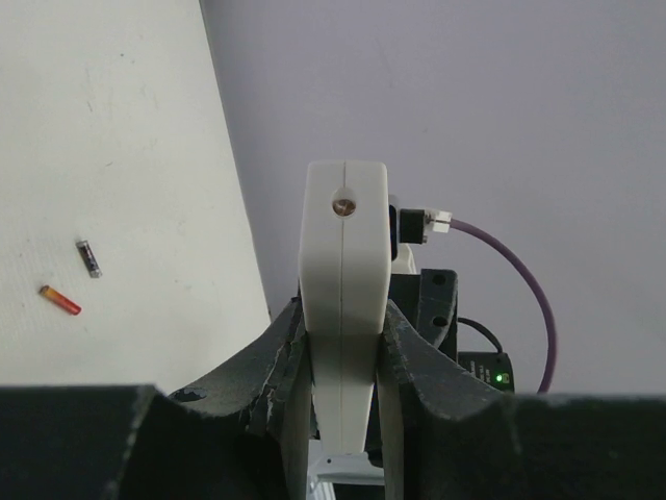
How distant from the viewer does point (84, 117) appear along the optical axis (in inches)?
20.82

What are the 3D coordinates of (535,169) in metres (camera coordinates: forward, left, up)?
(0.702, -0.321, 0.128)

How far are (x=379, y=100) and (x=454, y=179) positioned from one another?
0.183 metres

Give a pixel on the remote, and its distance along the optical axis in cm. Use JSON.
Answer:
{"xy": [344, 281], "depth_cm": 10.0}

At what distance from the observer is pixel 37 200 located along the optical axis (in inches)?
18.22

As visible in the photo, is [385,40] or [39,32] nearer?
[39,32]

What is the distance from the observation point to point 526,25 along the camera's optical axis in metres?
0.664

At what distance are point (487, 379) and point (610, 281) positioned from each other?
20.12 inches

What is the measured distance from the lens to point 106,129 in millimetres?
556

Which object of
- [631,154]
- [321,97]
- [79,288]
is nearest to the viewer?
[79,288]

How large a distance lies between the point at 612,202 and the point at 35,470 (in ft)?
2.594

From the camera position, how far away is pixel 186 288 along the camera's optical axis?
649mm

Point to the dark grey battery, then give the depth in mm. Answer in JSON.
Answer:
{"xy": [88, 258], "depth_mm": 502}

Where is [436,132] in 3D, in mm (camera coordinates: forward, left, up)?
(741, -172, 193)

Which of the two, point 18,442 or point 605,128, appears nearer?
point 18,442

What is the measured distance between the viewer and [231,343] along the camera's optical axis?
0.726m

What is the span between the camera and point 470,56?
27.54 inches

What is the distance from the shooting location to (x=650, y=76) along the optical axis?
62.4cm

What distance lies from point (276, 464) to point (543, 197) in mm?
730
